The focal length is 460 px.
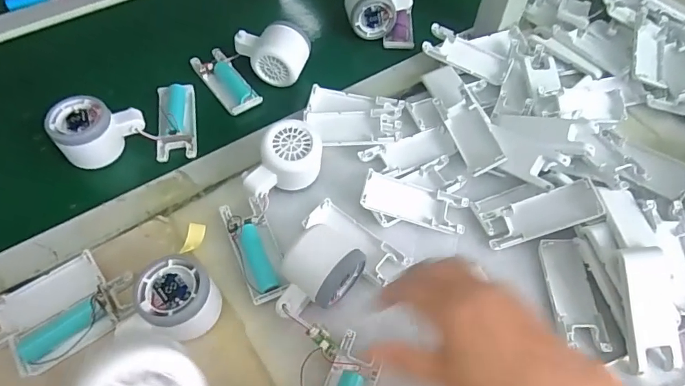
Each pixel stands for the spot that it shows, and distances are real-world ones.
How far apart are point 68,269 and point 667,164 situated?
57.7 centimetres

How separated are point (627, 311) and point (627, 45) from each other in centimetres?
35.5

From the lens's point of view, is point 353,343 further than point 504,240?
No

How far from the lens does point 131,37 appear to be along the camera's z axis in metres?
0.668

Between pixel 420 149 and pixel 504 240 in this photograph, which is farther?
pixel 420 149

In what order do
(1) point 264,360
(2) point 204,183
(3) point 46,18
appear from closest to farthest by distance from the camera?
(1) point 264,360 < (2) point 204,183 < (3) point 46,18

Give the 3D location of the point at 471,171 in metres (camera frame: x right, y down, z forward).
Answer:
(0.134, -0.022, 0.477)

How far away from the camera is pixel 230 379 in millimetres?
373

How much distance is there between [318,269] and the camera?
0.383m

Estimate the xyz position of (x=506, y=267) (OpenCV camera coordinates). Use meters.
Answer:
(0.158, 0.071, 0.437)

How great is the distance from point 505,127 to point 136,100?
0.520 m

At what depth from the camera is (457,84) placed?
50.7cm

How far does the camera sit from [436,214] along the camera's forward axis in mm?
450

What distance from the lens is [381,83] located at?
0.560 m

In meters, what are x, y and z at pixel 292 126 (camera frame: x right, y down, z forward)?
(-0.048, -0.064, 0.446)

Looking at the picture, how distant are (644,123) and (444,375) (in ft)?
1.444

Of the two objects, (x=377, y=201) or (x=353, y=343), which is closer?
(x=353, y=343)

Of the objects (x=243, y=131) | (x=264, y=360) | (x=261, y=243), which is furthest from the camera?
(x=243, y=131)

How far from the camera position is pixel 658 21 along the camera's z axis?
568 mm

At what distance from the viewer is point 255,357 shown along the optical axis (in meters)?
0.385

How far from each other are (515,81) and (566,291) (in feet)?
0.829

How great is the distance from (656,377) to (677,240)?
0.130 m

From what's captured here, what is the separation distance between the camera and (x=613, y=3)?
0.559 metres
